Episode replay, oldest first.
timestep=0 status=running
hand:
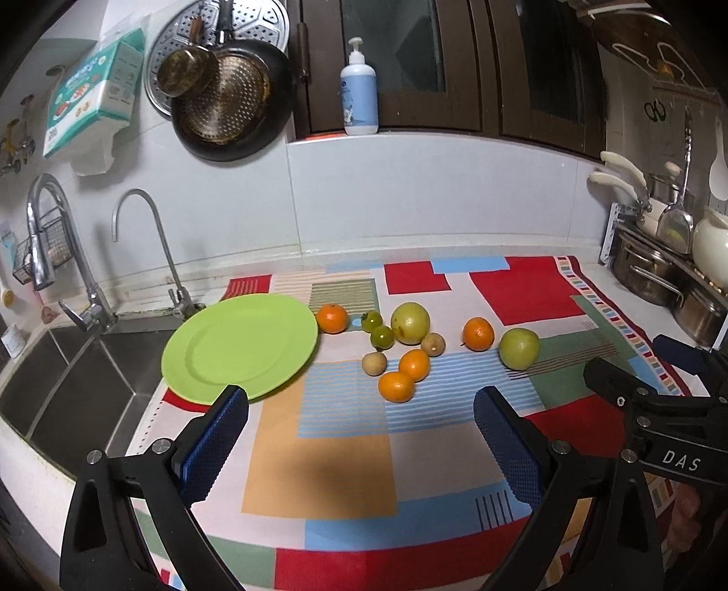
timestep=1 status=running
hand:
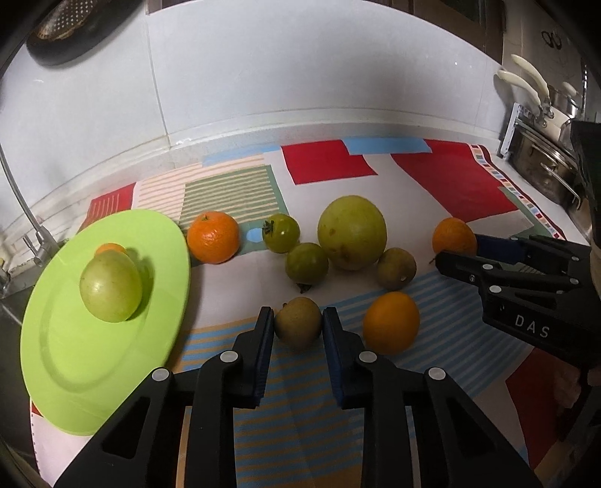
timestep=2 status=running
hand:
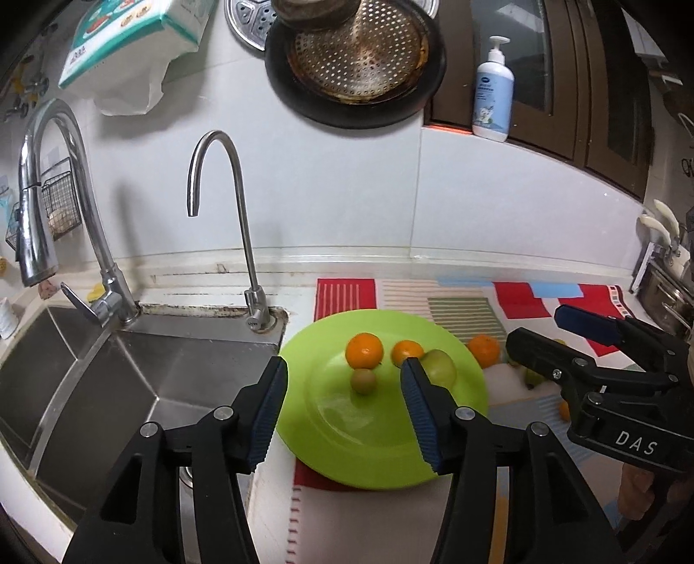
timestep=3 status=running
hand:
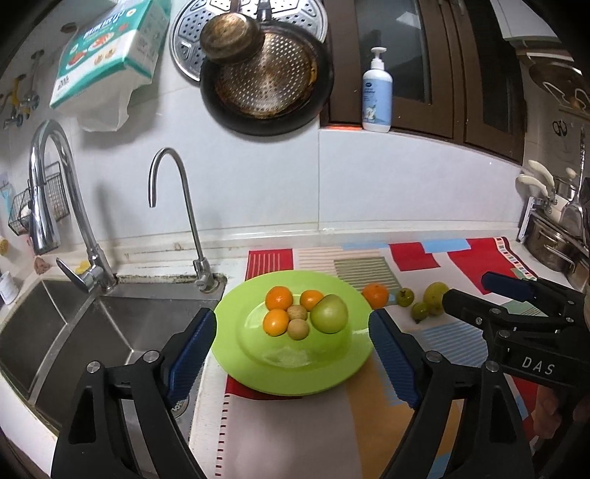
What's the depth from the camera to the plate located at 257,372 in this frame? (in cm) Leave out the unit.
22.3
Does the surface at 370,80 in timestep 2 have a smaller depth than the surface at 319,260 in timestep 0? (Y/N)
Y.
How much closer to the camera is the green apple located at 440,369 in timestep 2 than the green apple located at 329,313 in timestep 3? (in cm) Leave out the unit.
3.8
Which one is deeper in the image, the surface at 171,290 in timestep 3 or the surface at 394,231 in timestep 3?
surface at 394,231 in timestep 3
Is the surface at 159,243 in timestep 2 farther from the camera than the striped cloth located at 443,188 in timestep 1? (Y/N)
Y.
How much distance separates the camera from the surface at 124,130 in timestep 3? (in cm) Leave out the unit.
32.4
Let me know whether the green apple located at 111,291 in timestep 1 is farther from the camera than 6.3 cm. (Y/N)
Y.
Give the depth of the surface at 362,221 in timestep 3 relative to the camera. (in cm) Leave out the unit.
46.2
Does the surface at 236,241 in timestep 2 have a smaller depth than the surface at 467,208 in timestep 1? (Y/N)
N.
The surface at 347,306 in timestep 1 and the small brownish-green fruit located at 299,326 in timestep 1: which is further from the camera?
surface at 347,306 in timestep 1
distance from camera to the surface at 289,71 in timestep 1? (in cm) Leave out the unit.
22.8
